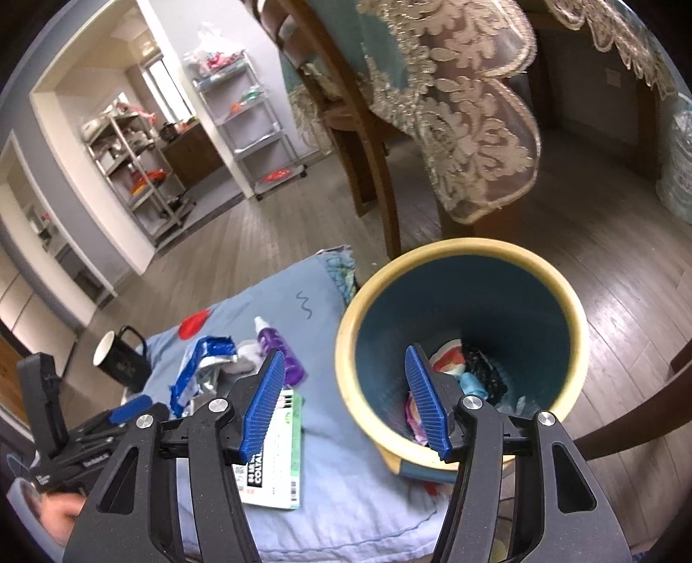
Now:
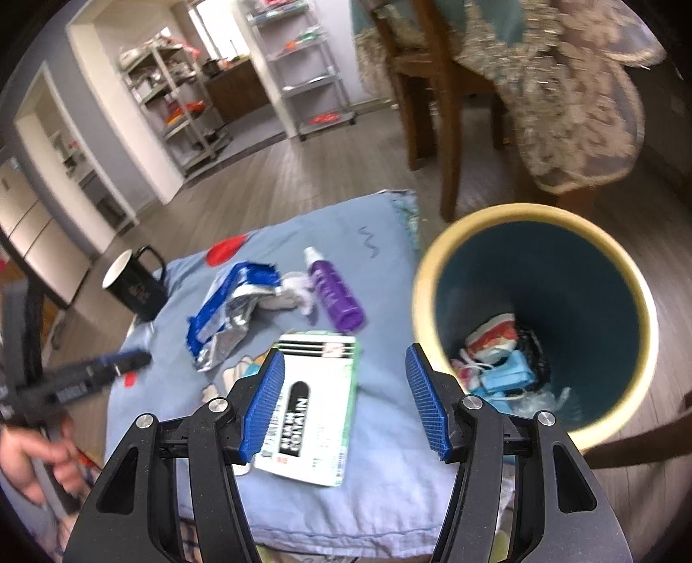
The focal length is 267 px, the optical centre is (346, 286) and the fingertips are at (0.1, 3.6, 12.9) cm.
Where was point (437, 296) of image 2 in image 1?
[356, 346]
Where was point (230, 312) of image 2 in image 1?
[200, 380]
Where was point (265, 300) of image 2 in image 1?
[226, 366]
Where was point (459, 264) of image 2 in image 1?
[381, 312]
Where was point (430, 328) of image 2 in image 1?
[349, 375]
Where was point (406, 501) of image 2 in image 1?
[353, 517]
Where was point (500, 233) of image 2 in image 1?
[420, 274]
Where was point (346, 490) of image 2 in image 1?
[305, 512]
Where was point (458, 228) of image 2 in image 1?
[374, 280]
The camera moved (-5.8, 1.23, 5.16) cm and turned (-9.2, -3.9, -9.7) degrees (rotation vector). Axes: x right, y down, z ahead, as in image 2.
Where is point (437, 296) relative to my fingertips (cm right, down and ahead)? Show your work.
Same point in image 1: (356, 346)
Lens distortion: small
Without the rotation = (356, 346) rotated by (9.2, 3.9, 9.7) degrees = (367, 305)
Parallax in x = 367 - 437 = -70 px
Pixels from centre = 367 - 346 = 21 px
Depth = (focal length × move right - pixels from centre × move ahead) / parallax = (267 × (-5.8) - 21 × 5.16) / (-70) = (-1548.6 - 108.36) / (-70) = -1656.96 / (-70) = 23.7 cm
Right of the camera ≈ 8.3 cm
Down from the camera ≈ 0.9 cm
From the fingertips = (right, down, depth) - fingertips = (8.3, 0.9, 23.7) - (0.1, 3.6, 12.9) = (8.2, -2.7, 10.8) cm
Between the fingers? no
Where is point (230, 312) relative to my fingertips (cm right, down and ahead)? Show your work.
Same point in image 1: (200, 380)
Lens distortion: too large to triangulate
Depth ≈ 27.4 cm
Right of the camera ≈ -12.9 cm
Down from the camera ≈ 2.9 cm
From the fingertips = (right, down, depth) - fingertips = (-12.9, 2.9, 27.4) - (0.1, 3.6, 12.9) = (-13.0, -0.7, 14.5) cm
Between the fingers? no
